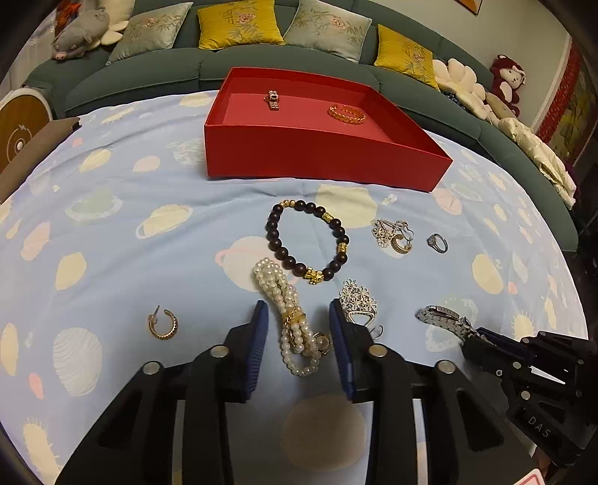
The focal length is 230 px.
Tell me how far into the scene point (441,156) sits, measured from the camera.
187 millimeters
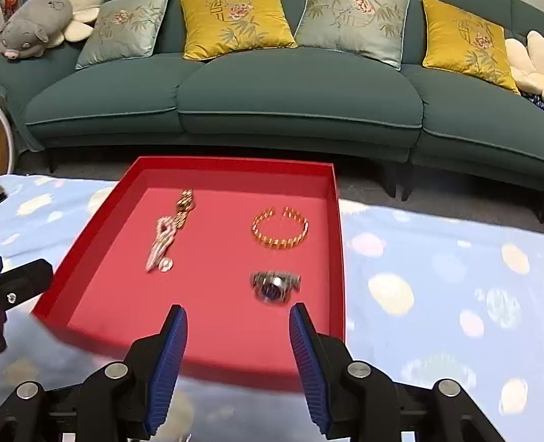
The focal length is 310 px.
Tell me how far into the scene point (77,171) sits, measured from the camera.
1159 millimeters
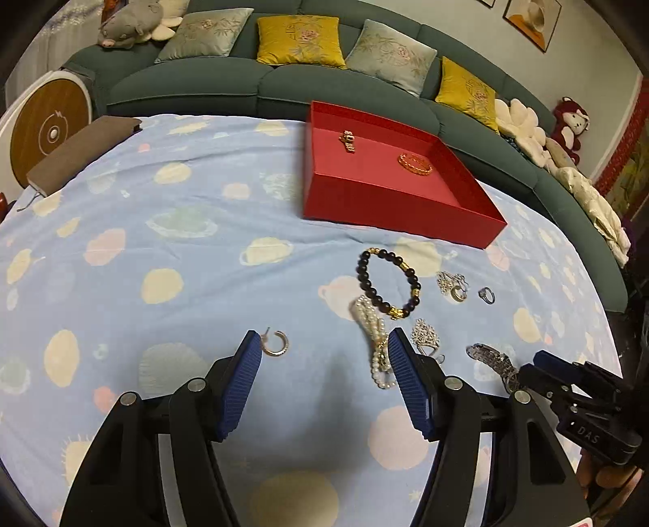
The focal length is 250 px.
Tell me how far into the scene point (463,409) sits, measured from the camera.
61 millimeters
